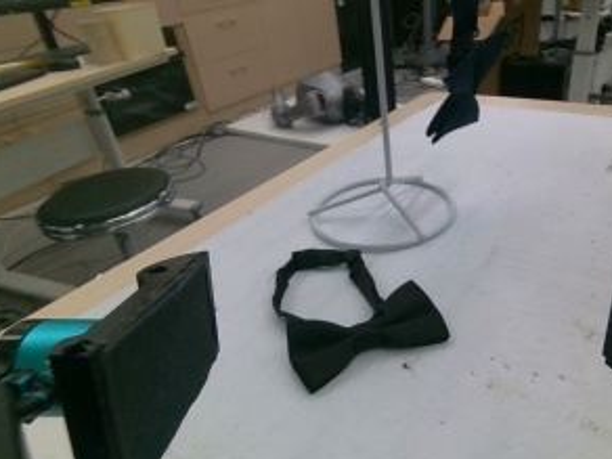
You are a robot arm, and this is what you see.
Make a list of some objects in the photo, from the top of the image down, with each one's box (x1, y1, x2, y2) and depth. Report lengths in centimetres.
wooden drawer cabinet: [298, 0, 342, 73], 317.0 cm
wooden drawer cabinet: [262, 0, 310, 86], 303.4 cm
wooden drawer cabinet: [184, 2, 266, 65], 261.5 cm
wooden drawer cabinet: [197, 48, 272, 111], 276.3 cm
black round stool: [36, 168, 174, 258], 107.0 cm
black bow tie: [272, 249, 449, 392], 29.5 cm

